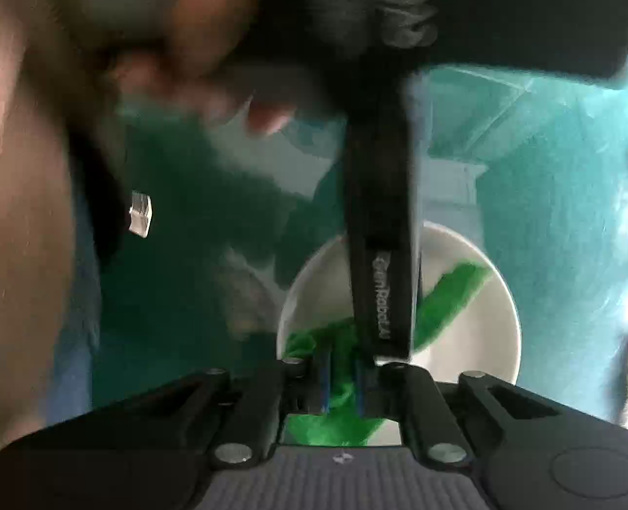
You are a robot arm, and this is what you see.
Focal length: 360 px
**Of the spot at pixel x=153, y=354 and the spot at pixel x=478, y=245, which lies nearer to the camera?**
The spot at pixel x=153, y=354.

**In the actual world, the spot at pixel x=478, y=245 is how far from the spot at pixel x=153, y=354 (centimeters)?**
~22.0 centimeters.

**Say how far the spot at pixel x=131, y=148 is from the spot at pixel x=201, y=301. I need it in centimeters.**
~11.6 centimeters.

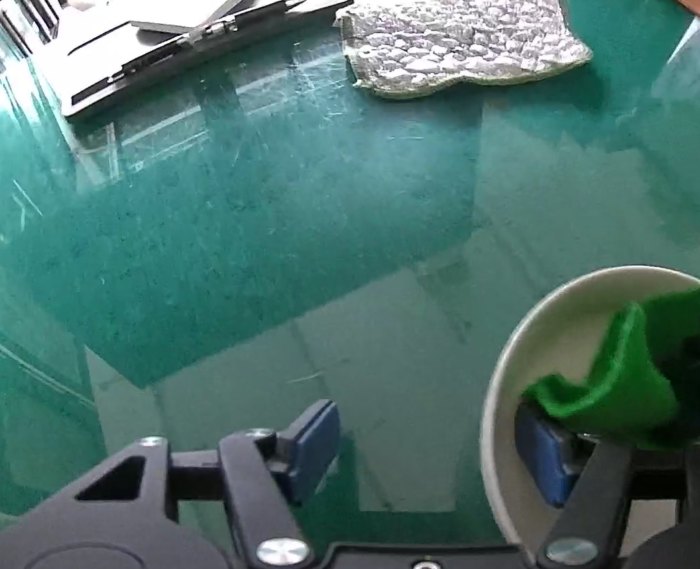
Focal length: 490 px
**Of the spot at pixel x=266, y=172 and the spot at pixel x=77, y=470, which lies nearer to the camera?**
The spot at pixel x=77, y=470.

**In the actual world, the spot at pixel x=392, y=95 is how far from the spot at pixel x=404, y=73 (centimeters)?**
~1.8 centimeters.

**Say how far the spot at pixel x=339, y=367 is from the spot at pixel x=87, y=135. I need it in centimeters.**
~24.1 centimeters.

